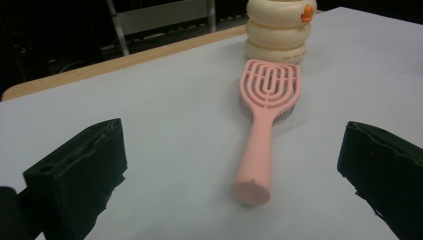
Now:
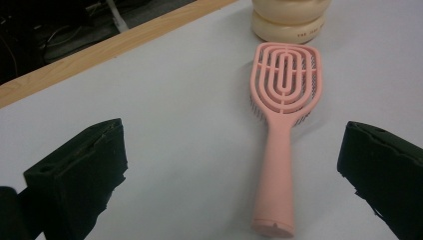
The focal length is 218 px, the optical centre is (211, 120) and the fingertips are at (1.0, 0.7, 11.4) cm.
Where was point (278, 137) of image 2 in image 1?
[261, 124]
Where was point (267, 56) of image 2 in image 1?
[256, 67]
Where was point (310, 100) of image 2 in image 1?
[291, 99]
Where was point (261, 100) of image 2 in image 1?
[249, 97]
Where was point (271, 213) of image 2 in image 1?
[250, 172]
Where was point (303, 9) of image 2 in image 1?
[288, 36]
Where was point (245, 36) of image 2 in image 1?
[239, 60]
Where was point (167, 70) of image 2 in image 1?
[167, 80]
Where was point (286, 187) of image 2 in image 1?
[265, 157]
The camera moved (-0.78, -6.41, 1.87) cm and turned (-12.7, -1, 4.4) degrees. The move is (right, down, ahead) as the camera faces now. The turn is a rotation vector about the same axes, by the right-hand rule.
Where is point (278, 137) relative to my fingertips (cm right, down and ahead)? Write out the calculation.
In image 1: (261, 124)
Lens distortion: small
Corrected for the turn = (261, 124) rotated by (12.7, 1, -4.4) degrees = (264, 71)
Parallax in y = 71 - 137 = -66 px
Pixels from centre = 71 - 120 = -49 px
Depth = (focal length * move down - pixels from centre * move ahead) / parallax = (218 * (-6.41) - (-49) * 1.87) / (-66) = (-1397.38 - (-91.63)) / (-66) = -1305.75 / (-66) = 19.8 cm
Right of the camera = (x - centre x) * depth / focal length = (278 - 211) * 19.8 / 218 = 6.1 cm
Down from the camera = (y - centre y) * depth / focal length = (137 - 120) * 19.8 / 218 = 1.5 cm
Offset = (right, down, depth) - fingertips = (6.1, 1.5, 19.8) - (1.0, 0.7, 11.4) = (5.1, 0.8, 8.4) cm
Between the fingers? no
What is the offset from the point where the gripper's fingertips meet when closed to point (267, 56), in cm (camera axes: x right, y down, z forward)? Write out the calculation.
In image 1: (256, 67)
Lens distortion: small
Corrected for the turn = (256, 67) rotated by (12.7, 1, -4.4) degrees = (258, 8)
Parallax in y = 8 - 56 = -48 px
Pixels from centre = 8 - 120 = -112 px
Depth = (focal length * move down - pixels from centre * move ahead) / parallax = (218 * (-6.41) - (-112) * 1.87) / (-48) = (-1397.38 - (-209.44)) / (-48) = -1187.94 / (-48) = 24.7 cm
Right of the camera = (x - centre x) * depth / focal length = (267 - 211) * 24.7 / 218 = 6.3 cm
Down from the camera = (y - centre y) * depth / focal length = (56 - 120) * 24.7 / 218 = -7.3 cm
Offset = (right, down, depth) - fingertips = (6.3, -7.3, 24.7) - (1.0, 0.7, 11.4) = (5.3, -8.0, 13.3) cm
Between the fingers? no
